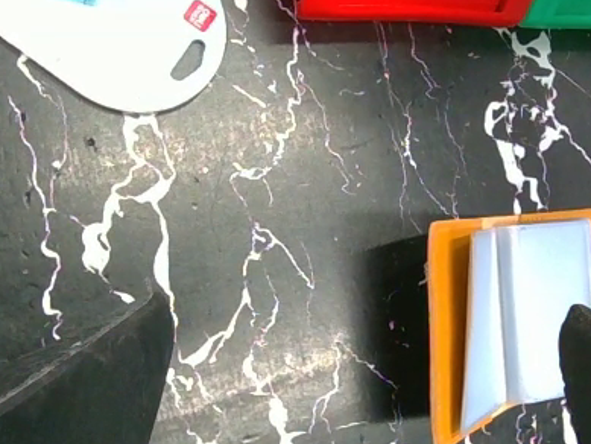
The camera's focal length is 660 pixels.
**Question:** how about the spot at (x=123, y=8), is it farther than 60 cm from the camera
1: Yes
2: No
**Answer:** 2

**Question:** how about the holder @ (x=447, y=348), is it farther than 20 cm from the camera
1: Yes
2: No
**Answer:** 1

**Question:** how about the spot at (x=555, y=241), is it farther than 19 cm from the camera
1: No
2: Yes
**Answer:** 2

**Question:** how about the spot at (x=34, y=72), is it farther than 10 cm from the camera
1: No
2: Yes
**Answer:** 2

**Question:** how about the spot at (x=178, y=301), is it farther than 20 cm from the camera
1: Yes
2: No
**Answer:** 1

